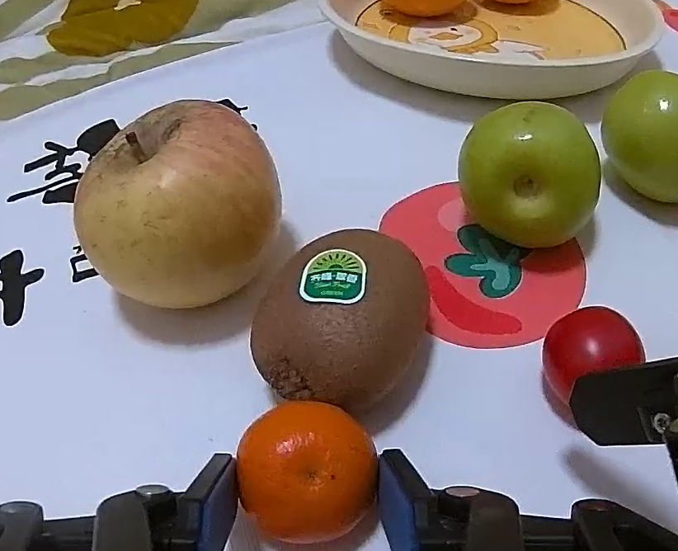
### Depth reading at the spot at [344, 54] in mm?
Roughly 343 mm from the viewpoint.

### Figure out whether the small orange seen at [306, 470] or the spot at [126, 427] is nearer the camera.
Going with the small orange seen at [306, 470].

### If I'm looking through this camera, how far away is the kiwi seen at [340, 317] in mm?
Approximately 163 mm.

### Depth of the spot at [63, 126] from the viewer in mm?
The camera is 324 mm from the spot at [63, 126].

### What's the depth of the spot at [0, 195] in this frame in mm?
It's about 284 mm away.

